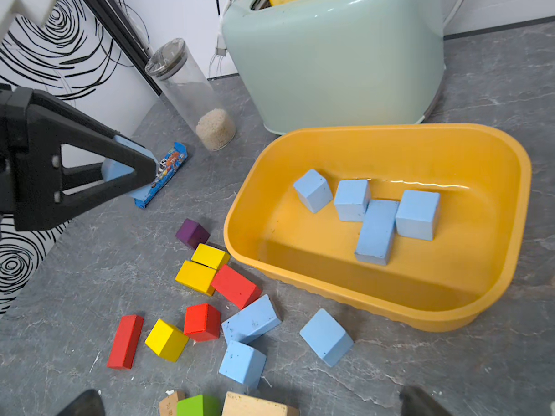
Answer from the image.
Operator: Pulling the smooth red brick at <128, 335> toward the side edge of the photo it's closest to: left or right?
Robot: Left
Operator: Which side edge of the image, left or right, would the smooth red brick at <128, 335> reach first if pushed sideways along the shortest route out?
Robot: Left
